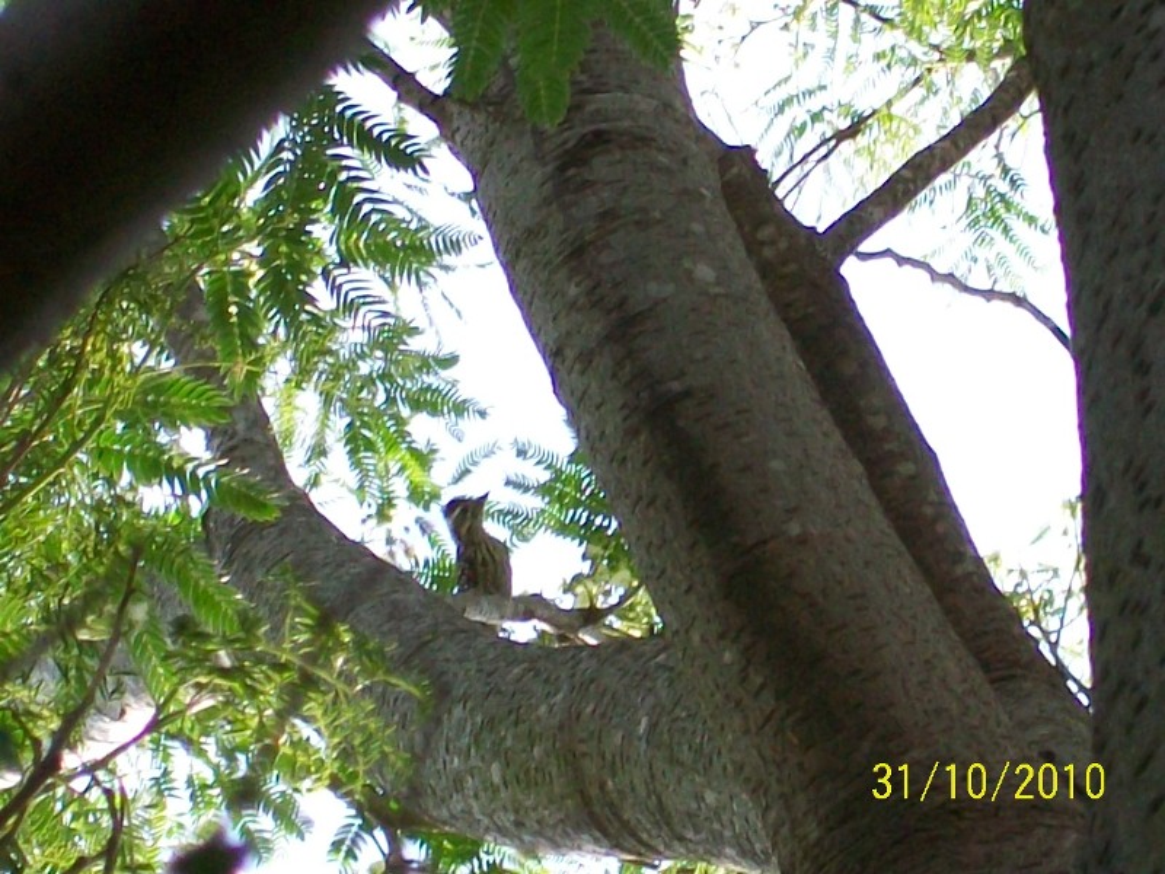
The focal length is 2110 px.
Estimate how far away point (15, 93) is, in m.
1.407
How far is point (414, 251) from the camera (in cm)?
263.1
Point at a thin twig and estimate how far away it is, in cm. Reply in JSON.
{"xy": [970, 290], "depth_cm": 377.1}
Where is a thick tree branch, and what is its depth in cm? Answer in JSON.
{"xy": [896, 455], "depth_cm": 278.6}
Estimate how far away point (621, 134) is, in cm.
269.4
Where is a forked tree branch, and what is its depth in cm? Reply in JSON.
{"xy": [928, 165], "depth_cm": 318.8}
